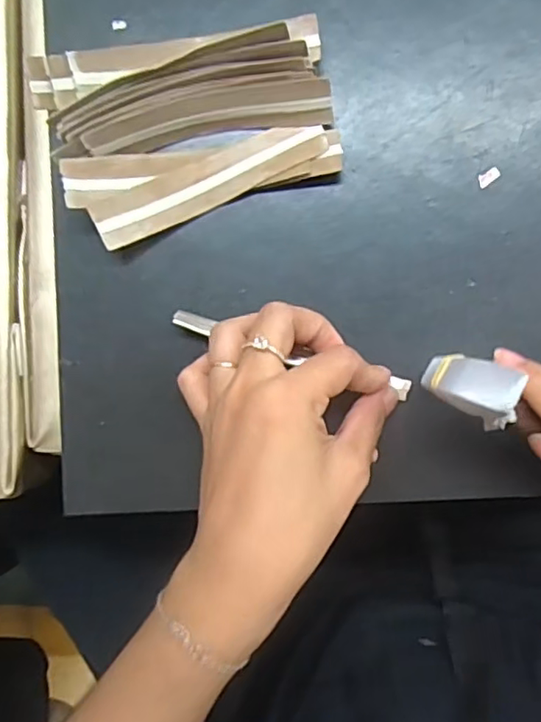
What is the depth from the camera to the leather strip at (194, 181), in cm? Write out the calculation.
Edge pixels: (97, 230), (323, 134)
True size across the view ≈ 12.3 cm
Size in pixels = √((323 - 97)² + (230 - 134)²) = 246 px
Focal length ≈ 590 px
Depth = focal length · true size / size in pixels = 590 · 12.3 / 246 = 29.5 cm
